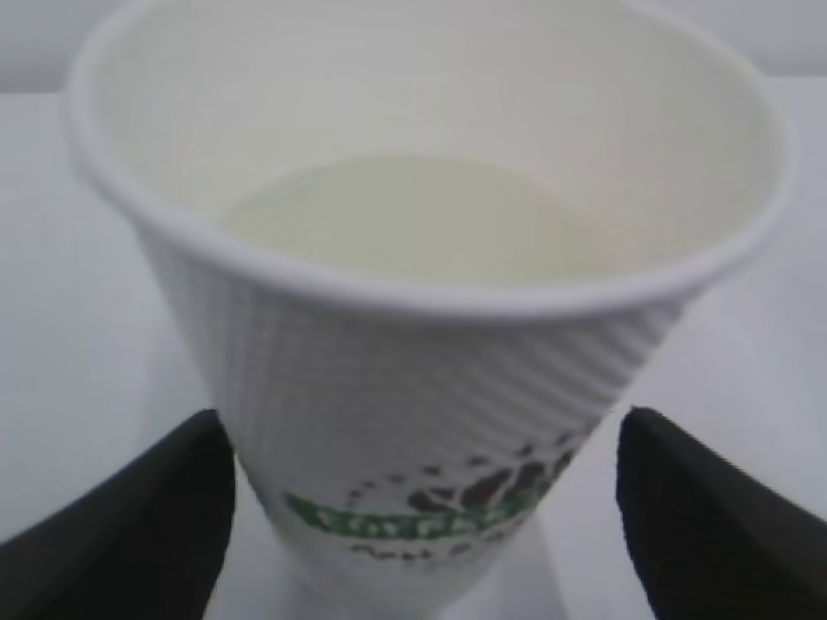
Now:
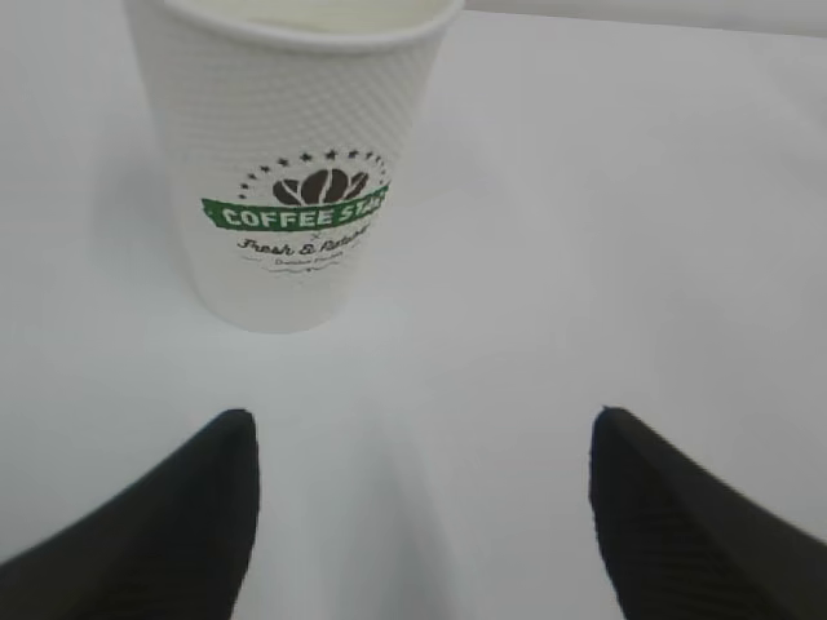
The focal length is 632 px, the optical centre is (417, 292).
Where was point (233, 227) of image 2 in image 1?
[334, 532]
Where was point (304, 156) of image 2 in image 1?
[473, 461]
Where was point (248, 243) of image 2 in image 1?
[359, 549]
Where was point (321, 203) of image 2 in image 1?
[493, 504]
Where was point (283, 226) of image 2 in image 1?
[421, 534]
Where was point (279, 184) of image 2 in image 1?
[421, 493]
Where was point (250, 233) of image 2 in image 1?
[362, 539]
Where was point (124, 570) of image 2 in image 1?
on the gripper
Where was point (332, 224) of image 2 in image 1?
[507, 517]
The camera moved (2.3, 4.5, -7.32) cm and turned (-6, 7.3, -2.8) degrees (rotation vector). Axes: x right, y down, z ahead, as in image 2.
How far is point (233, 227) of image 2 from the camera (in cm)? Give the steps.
In image 1: (334, 532)
Lens distortion: small
With the camera's turn undone = (334, 532) rotated by (6, -7.3, 2.8) degrees = (244, 458)
Shift in y = 458 − 227 = 231 px
Pixels from centre = 458 − 292 = 166 px
Depth = (focal length × move down − pixels from centre × move ahead) / shift = (632 × 4.5 − 166 × (-7.32)) / 231 = (2844 − (-1215.12)) / 231 = 4059.12 / 231 = 17.6 cm
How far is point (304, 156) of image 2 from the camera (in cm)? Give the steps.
In image 1: (473, 461)
Lens distortion: small
With the camera's turn undone = (473, 461) rotated by (6, -7.3, 2.8) degrees = (385, 392)
Shift in y = 392 − 156 = 236 px
Pixels from centre = 392 − 292 = 100 px
Depth = (focal length × move down − pixels from centre × move ahead) / shift = (632 × 4.5 − 100 × (-7.32)) / 236 = (2844 − (-732)) / 236 = 3576 / 236 = 15.2 cm
